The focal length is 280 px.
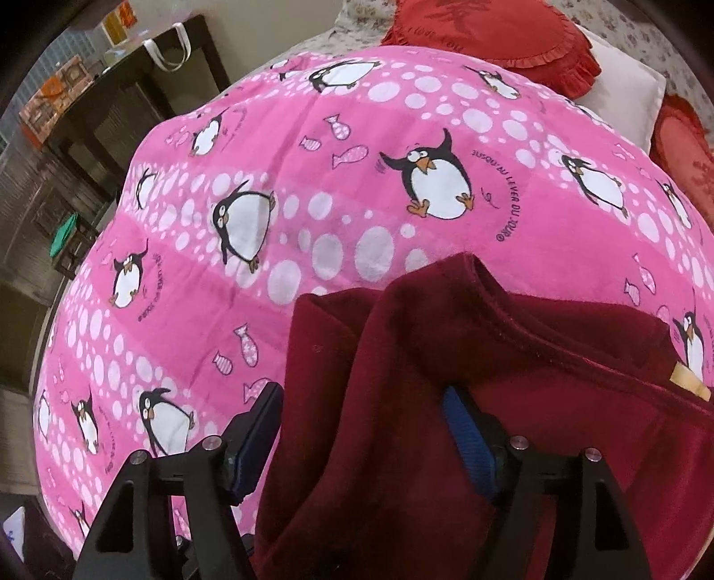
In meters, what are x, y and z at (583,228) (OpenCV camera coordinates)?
(0.114, -0.045, 0.099)

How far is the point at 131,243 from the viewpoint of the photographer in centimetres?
17.0

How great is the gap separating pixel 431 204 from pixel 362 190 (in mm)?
34

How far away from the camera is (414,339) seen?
0.099 meters

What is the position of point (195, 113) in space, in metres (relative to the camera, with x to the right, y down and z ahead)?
(-0.205, -0.256, 0.229)

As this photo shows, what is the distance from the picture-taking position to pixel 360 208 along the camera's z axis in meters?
0.123

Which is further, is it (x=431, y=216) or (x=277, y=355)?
(x=277, y=355)

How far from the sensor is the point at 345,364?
10.3 cm

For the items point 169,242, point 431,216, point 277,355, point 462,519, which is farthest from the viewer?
point 169,242

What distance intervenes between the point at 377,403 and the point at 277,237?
0.100m

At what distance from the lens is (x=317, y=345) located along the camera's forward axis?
10.4cm

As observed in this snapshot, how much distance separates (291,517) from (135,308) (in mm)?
175

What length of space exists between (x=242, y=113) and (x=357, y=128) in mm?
106

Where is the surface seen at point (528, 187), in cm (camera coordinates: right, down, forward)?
(8.7, -6.7, 11.1)

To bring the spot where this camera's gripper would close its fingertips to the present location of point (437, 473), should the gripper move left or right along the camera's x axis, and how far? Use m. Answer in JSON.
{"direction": "right", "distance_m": 0.030}

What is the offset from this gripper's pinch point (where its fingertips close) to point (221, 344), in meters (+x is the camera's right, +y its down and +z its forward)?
(-0.081, -0.021, 0.016)

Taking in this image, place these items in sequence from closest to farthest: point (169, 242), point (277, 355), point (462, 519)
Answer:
point (462, 519)
point (277, 355)
point (169, 242)

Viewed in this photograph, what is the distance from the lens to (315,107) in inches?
5.48

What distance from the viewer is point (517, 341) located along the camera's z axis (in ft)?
0.301

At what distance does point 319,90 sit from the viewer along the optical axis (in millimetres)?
142

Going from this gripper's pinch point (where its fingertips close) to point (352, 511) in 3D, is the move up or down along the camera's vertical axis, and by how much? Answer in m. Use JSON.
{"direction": "down", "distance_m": 0.037}

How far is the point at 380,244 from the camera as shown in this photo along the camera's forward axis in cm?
12.0

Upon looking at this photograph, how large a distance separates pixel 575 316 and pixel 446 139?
0.358 ft

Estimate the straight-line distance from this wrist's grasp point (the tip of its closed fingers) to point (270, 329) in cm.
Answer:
5.8

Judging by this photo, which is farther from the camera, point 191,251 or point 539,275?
point 191,251

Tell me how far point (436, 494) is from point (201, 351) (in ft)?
0.477

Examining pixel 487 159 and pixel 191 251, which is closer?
pixel 487 159
